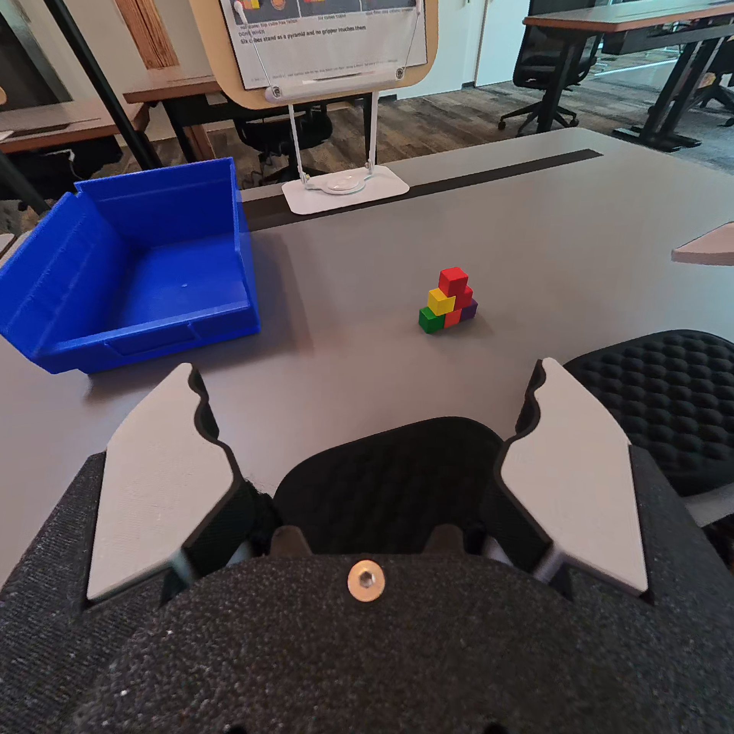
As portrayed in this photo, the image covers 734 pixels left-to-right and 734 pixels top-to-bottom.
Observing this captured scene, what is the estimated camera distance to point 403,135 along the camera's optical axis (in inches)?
121.86

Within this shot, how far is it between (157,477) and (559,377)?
0.119m

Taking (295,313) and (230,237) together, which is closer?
(295,313)

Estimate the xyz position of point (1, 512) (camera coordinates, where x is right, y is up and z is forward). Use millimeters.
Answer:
(-289, -115, 244)

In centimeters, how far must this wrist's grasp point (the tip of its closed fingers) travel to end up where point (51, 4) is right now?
165.7

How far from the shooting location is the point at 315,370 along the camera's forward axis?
1.039 feet

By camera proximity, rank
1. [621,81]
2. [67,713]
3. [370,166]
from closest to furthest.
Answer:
[67,713] < [370,166] < [621,81]

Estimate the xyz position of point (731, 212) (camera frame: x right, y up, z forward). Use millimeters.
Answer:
(539, 228, 454)

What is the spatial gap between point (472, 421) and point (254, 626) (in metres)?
0.234

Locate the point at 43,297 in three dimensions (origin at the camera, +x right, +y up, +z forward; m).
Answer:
(-0.327, 0.070, 0.311)

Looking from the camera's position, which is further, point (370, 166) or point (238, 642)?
point (370, 166)

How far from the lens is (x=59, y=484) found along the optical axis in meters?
0.255

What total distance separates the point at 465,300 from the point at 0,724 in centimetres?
34.2

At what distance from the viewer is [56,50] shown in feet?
9.927

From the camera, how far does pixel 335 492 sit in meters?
0.220

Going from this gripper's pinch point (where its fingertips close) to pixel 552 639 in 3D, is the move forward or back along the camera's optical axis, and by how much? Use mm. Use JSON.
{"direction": "back", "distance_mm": 101}

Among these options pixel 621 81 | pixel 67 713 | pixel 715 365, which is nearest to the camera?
pixel 67 713

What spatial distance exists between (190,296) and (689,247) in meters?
0.473

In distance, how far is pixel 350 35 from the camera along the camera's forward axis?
44.0cm

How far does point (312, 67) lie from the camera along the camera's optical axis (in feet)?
1.460

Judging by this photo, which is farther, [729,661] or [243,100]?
[243,100]

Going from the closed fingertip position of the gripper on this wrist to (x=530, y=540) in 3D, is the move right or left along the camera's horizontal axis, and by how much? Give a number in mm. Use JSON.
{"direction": "right", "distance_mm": 33}

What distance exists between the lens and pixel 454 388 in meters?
0.290

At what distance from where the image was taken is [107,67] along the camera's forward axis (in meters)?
3.109

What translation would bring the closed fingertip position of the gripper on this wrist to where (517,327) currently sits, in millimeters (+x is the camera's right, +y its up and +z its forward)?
(164, 35, 192)

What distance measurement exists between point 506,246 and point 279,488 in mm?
429

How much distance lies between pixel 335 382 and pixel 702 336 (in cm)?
34.2
